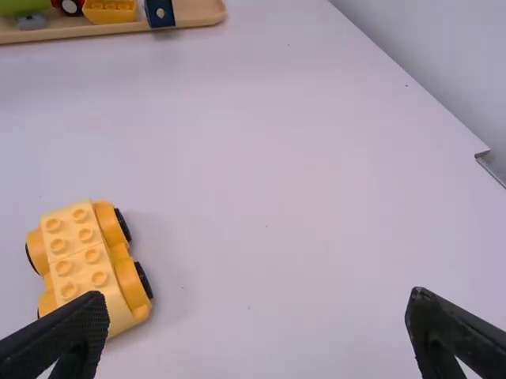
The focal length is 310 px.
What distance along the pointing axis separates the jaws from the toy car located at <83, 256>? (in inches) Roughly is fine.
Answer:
3
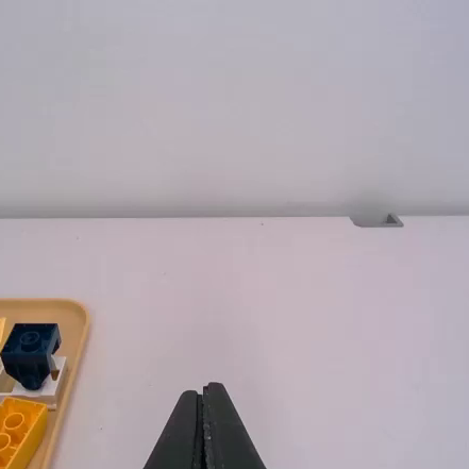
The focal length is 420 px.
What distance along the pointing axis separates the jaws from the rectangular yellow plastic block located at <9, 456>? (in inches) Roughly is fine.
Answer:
4
